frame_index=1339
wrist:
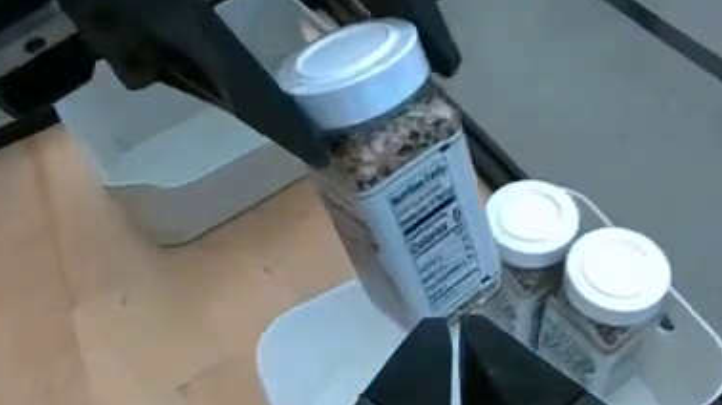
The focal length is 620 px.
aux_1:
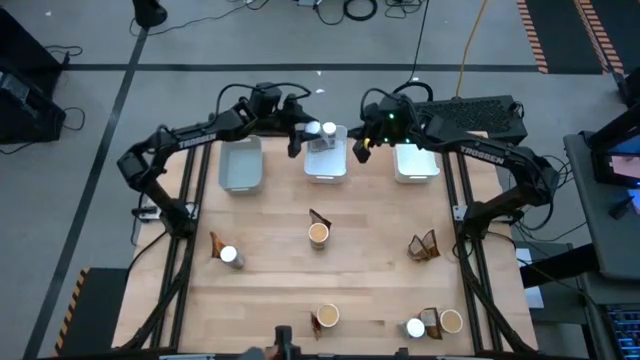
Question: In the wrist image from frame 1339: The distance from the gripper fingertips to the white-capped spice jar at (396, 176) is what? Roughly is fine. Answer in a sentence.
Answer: The white-capped spice jar at (396, 176) lies roughly 8 centimetres from the fingertips.

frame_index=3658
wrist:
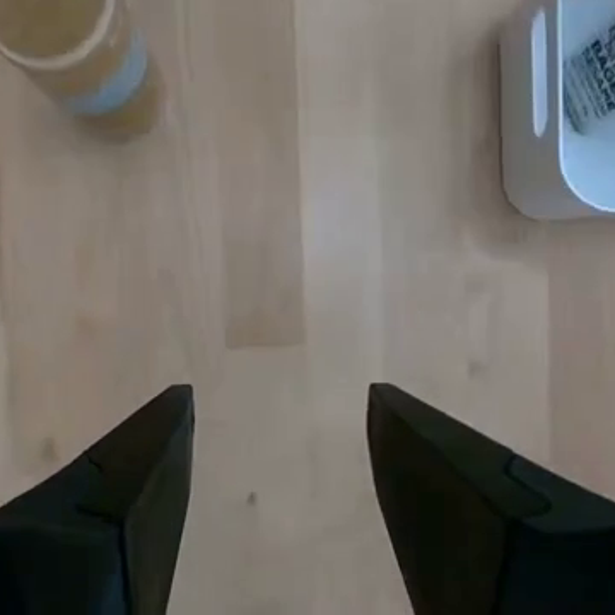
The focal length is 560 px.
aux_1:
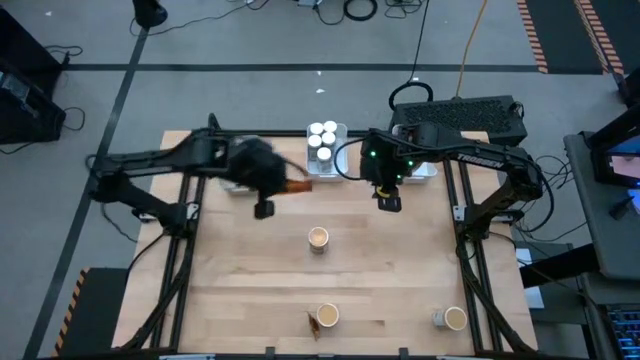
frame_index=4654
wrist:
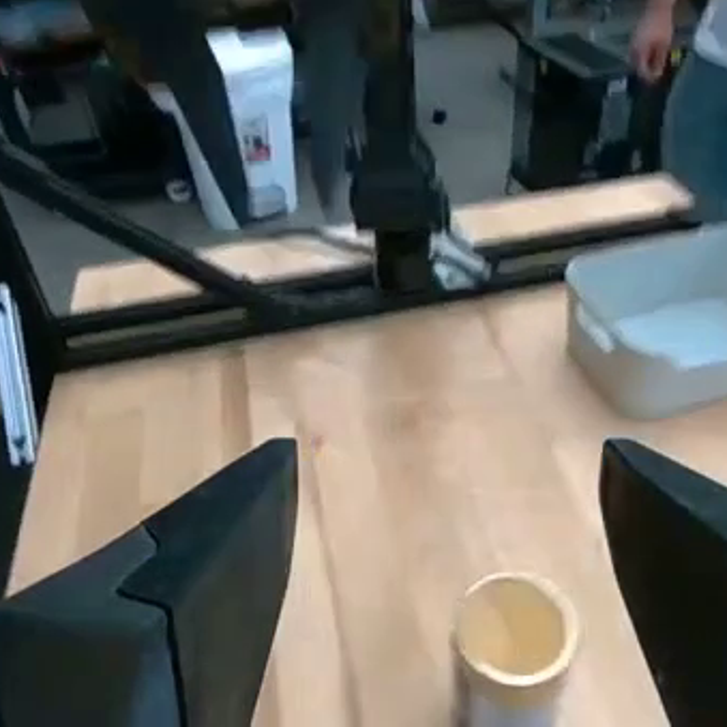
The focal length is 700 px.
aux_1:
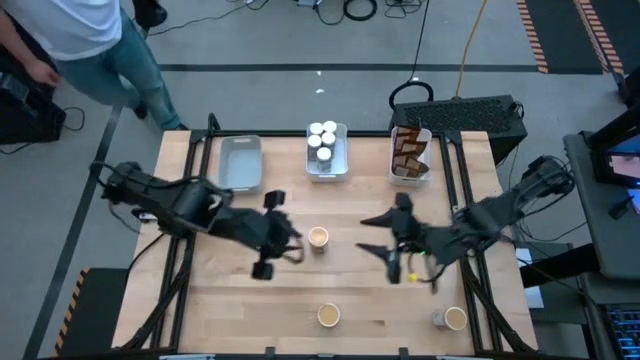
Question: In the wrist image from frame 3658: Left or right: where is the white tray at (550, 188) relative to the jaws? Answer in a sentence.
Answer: Measured against the claw, the white tray at (550, 188) lies right.

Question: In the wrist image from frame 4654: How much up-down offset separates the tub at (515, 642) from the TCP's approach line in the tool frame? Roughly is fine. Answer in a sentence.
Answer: For the arm to point straight at the tub at (515, 642), its up/down shift in the gripper's own frame is 19 centimetres down.

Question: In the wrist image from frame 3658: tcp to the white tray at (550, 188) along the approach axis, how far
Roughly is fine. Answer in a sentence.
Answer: Only counting the approach direction, the white tray at (550, 188) is forward of the fingertip plane by 17 centimetres.

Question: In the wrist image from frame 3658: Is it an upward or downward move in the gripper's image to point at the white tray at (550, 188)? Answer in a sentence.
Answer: In the camera picture, the jaws need to travel toward the white tray at (550, 188) by going up.

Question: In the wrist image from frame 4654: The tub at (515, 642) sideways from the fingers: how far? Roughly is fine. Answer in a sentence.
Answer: To line the gripper up with the tub at (515, 642), it needs to move 5 centimetres to the right.

